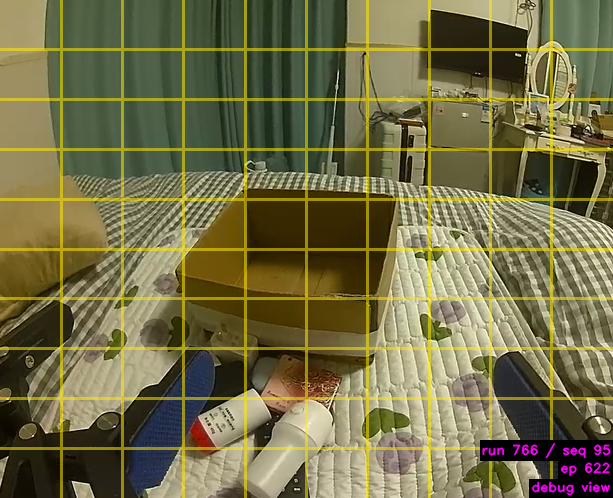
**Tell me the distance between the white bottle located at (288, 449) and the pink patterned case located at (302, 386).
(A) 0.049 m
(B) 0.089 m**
B

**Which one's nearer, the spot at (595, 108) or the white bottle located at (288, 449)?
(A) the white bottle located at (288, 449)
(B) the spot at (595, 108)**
A

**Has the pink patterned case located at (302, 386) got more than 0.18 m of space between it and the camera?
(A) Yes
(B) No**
A

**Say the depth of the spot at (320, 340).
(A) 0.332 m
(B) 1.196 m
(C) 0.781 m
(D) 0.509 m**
A

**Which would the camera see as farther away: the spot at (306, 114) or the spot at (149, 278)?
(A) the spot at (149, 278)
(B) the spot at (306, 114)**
B

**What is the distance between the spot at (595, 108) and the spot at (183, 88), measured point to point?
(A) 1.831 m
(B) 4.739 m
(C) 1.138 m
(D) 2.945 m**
D

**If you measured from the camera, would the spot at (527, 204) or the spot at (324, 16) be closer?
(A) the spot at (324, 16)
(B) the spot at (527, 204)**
B

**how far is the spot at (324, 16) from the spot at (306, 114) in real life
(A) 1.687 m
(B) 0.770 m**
B

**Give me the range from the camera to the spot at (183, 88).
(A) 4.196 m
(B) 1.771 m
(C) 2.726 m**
B

